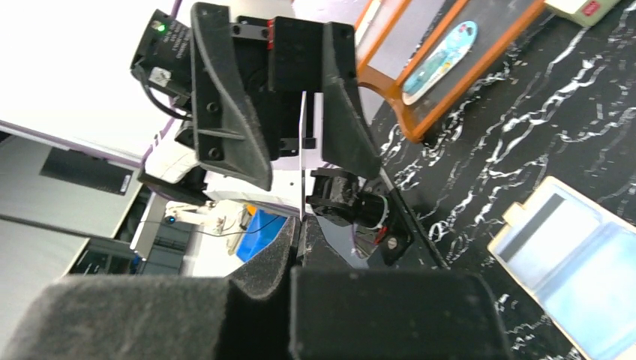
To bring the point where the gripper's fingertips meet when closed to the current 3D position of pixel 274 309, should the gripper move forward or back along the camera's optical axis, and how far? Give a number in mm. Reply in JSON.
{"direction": "back", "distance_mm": 99}

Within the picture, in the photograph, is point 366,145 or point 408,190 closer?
point 366,145

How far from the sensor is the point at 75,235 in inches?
108.05

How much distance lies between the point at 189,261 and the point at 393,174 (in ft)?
8.500

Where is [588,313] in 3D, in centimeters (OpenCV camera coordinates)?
(22.5, 10.8, 26.8)

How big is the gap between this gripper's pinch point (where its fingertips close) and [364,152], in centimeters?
7.0

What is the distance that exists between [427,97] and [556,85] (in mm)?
209

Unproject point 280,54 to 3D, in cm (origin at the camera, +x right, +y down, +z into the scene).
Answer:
(-2.6, -8.9, 22.3)

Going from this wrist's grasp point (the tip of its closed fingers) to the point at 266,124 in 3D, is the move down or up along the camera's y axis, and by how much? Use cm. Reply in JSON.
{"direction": "up", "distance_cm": 5.9}

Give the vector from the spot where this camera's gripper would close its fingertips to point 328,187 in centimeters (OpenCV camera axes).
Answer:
(2.5, -1.0, 37.7)

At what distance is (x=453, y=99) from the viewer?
493 mm

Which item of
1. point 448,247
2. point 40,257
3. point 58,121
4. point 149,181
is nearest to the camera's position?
point 448,247

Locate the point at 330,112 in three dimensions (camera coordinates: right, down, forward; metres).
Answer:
(0.008, -0.050, 0.227)

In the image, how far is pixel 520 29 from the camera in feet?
1.362

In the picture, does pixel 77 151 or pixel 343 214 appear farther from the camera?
pixel 77 151

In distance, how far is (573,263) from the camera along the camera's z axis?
28.8 centimetres

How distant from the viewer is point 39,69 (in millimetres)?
665

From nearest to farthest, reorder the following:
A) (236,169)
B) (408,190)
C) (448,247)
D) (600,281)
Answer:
(236,169) < (600,281) < (448,247) < (408,190)

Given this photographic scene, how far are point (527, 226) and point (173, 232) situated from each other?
293.0cm

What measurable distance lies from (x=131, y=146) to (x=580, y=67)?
84.1cm

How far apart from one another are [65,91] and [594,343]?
3.081 ft

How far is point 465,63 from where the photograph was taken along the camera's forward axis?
49.8cm

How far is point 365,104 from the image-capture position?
30.99 inches

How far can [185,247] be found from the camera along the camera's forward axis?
9.285ft

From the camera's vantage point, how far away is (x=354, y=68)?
23.2 centimetres

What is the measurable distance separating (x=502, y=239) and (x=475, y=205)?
7.3 centimetres

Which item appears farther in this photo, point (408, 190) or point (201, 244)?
point (201, 244)
